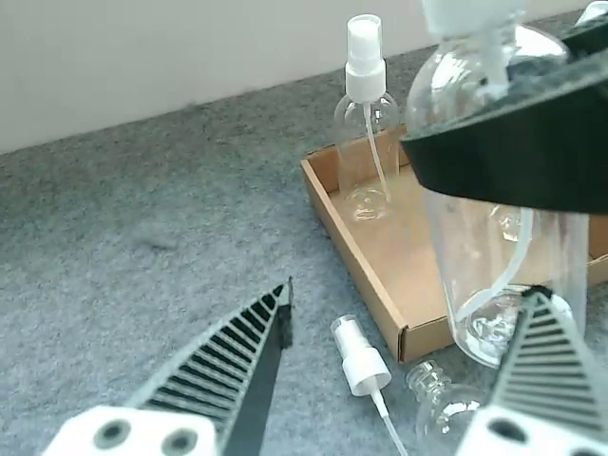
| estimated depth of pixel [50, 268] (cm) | 32.8 |
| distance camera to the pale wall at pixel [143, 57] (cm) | 41.0 |
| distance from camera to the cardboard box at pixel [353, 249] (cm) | 25.0 |
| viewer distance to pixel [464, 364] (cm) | 23.9 |
